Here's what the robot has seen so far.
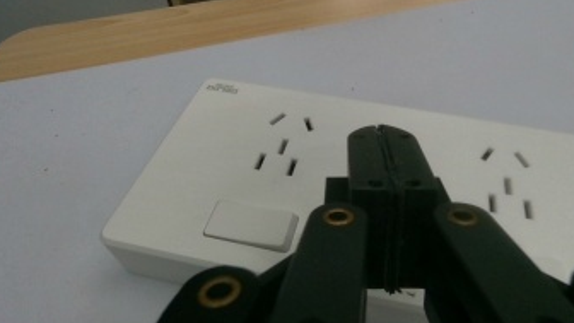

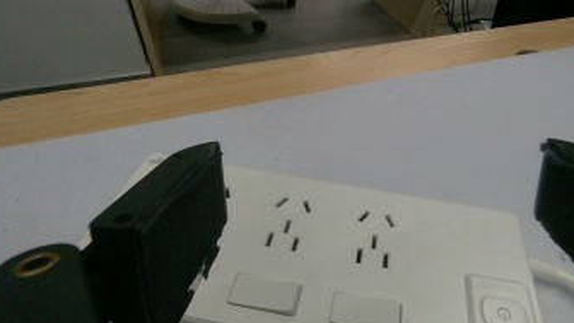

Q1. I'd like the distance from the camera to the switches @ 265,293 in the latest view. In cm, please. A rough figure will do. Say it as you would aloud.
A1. sixteen centimetres

